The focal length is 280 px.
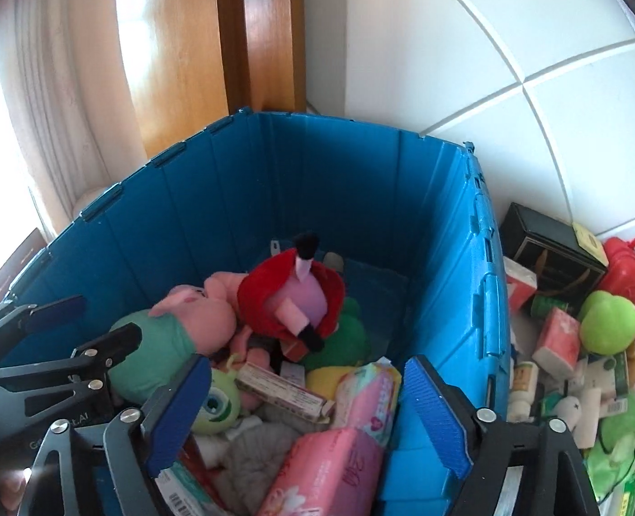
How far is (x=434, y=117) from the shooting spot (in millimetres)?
480

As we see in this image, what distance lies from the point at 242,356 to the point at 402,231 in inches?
14.36

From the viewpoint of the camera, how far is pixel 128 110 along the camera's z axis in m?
0.72

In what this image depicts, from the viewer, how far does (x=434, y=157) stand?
15.91 inches

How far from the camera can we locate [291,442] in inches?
8.60

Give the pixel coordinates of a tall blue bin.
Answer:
[445,225]

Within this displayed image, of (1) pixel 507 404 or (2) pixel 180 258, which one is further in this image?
(2) pixel 180 258

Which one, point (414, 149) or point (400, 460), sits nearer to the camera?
point (400, 460)

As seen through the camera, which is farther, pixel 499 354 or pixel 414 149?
pixel 414 149

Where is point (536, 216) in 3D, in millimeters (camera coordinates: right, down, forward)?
(468, -99, 459)

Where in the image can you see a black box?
[549,248]

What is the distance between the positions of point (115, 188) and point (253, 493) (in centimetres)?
34.7

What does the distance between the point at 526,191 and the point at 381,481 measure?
0.62 meters

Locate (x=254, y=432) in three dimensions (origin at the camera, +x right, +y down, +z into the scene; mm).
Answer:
(-57, 159, 215)

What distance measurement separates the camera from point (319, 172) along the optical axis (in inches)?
19.71

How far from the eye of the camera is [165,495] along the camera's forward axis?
0.12 m

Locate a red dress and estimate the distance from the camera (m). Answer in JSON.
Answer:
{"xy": [296, 297], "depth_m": 0.285}

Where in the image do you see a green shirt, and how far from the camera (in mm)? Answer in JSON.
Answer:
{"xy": [165, 338], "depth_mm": 247}

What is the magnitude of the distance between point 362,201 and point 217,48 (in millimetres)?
398

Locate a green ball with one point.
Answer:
(610, 320)

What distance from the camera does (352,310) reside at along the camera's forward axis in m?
0.40

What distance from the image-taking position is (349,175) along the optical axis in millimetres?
482

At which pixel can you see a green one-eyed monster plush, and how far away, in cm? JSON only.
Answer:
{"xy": [219, 401], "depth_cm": 21.8}
